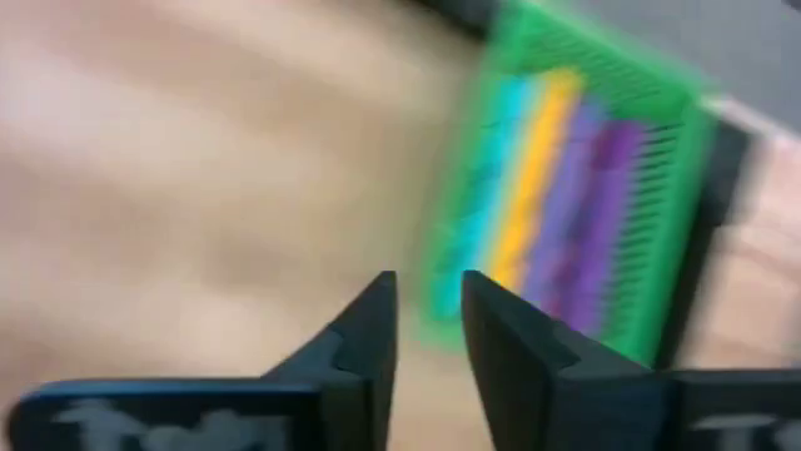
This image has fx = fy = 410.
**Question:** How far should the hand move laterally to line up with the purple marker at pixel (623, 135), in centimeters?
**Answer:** Approximately 11.1 cm right.

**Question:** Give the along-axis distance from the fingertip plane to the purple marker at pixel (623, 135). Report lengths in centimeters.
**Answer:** Looks like 12.6 cm.

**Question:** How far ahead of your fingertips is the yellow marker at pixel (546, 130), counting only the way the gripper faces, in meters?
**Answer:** About 0.117 m.

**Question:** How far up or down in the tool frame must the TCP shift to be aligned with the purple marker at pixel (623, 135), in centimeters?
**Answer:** You'd move 2.3 cm up.

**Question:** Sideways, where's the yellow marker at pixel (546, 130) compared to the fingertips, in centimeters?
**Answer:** Just about 6.6 cm right.

